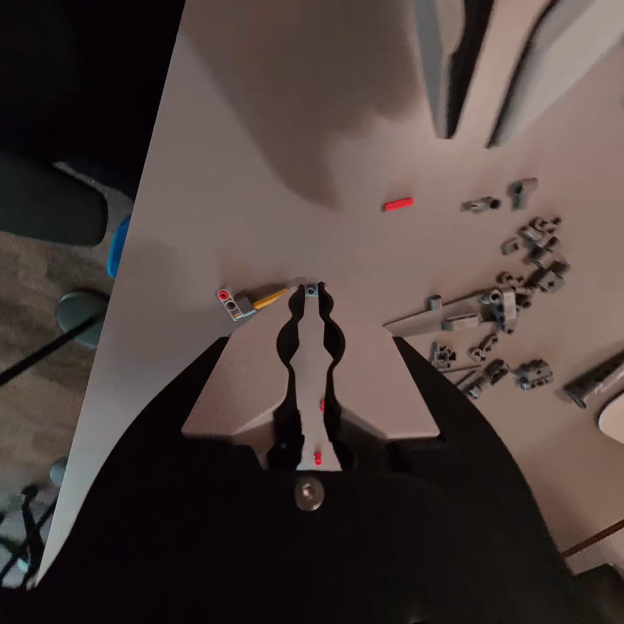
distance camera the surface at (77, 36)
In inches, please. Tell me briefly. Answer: Around 5.5 inches.
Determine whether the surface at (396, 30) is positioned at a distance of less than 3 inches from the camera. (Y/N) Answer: N.
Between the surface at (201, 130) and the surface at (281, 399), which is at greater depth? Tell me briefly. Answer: The surface at (201, 130) is deeper.
